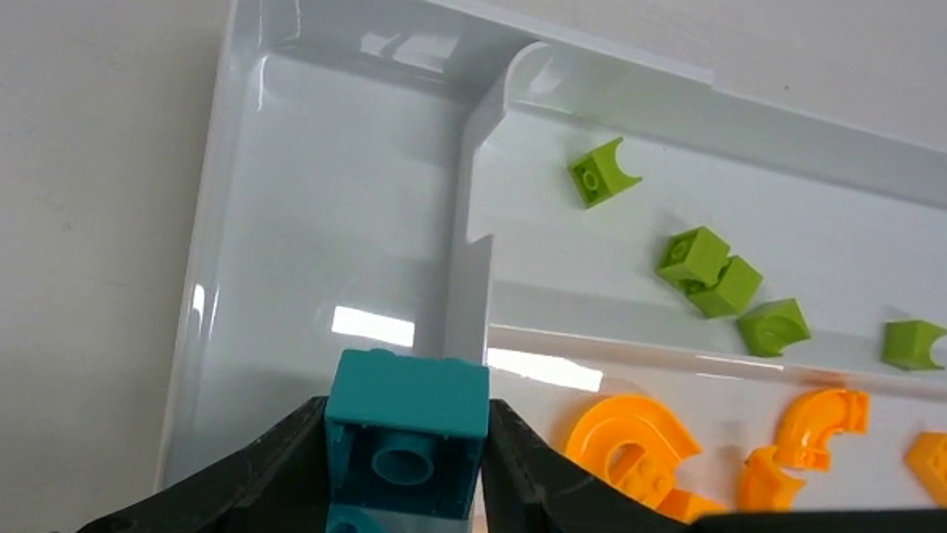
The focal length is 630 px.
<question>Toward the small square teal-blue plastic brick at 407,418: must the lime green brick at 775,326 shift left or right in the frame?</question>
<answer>Left</answer>
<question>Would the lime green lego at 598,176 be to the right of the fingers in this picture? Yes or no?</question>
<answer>Yes</answer>
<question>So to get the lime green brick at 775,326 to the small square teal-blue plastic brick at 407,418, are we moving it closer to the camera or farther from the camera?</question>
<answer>Closer</answer>
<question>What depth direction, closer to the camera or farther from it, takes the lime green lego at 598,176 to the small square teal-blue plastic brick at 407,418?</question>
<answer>Closer</answer>
